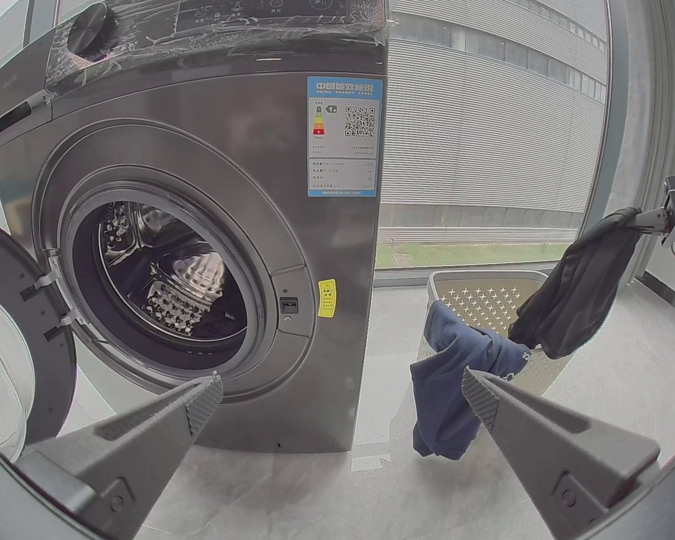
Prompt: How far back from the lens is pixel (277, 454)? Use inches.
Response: 21.0 inches.

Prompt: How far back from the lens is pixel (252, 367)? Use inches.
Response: 14.4 inches.

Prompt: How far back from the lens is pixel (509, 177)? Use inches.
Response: 40.6 inches.

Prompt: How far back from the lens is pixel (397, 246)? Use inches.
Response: 45.7 inches.

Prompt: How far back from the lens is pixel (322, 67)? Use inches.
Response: 7.0 inches.

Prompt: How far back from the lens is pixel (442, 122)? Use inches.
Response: 35.2 inches.

